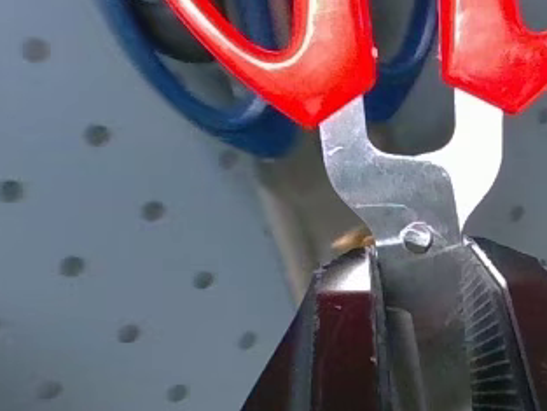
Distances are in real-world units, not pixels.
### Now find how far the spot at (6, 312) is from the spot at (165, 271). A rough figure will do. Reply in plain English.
Roughly 4 cm in a straight line.

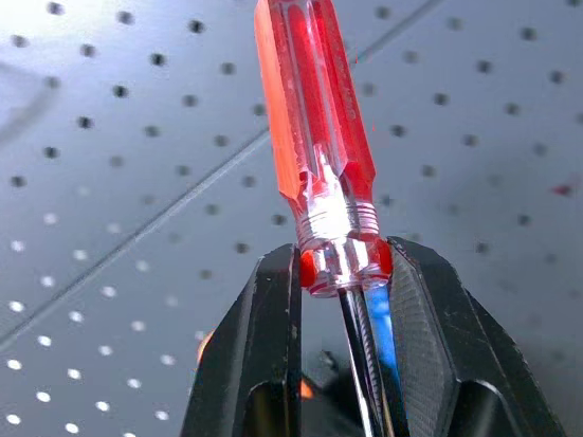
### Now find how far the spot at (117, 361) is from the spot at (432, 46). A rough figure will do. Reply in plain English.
Roughly 26 cm in a straight line.

